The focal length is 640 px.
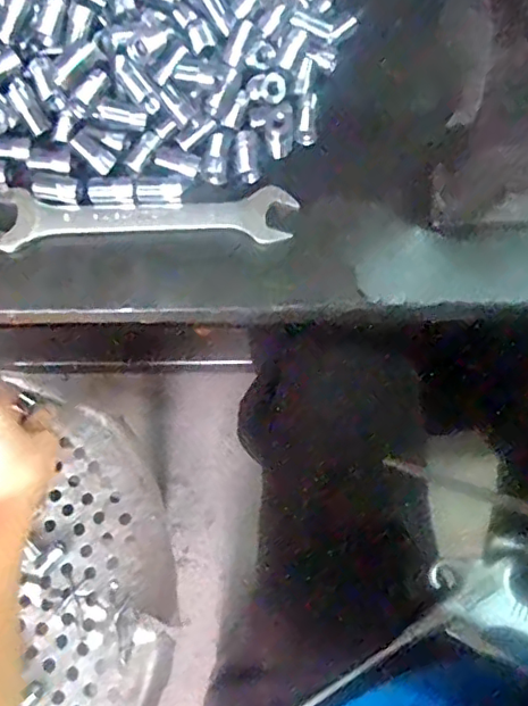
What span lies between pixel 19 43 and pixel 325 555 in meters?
0.375

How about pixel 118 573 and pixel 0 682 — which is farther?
pixel 118 573

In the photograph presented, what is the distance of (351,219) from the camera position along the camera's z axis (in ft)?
1.265

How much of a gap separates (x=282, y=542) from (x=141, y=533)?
129 millimetres

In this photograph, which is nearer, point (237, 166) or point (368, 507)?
point (237, 166)

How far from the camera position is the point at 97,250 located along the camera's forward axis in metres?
0.383

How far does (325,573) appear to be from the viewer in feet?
1.431

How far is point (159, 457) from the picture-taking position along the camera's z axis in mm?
924

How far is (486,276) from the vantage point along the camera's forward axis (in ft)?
1.248

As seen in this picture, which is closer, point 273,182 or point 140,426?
point 273,182

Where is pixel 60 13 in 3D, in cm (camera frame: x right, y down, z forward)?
(-11.6, -19.3, 37.9)

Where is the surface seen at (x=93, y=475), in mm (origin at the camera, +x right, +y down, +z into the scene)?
(-148, 107, 546)

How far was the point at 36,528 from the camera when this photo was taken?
532mm

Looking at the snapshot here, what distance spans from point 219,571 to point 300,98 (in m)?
0.686

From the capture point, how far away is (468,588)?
1.355 feet

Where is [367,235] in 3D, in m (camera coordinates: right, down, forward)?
(0.061, -0.069, 0.383)

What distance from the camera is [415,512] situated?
438 mm

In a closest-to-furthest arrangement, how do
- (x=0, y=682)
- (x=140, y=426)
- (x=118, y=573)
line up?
(x=0, y=682)
(x=118, y=573)
(x=140, y=426)

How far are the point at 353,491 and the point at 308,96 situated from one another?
0.855 ft

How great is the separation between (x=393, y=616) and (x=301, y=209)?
271 mm

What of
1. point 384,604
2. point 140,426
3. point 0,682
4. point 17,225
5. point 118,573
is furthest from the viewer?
point 140,426

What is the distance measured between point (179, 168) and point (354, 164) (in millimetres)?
104

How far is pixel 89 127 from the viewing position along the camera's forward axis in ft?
1.261
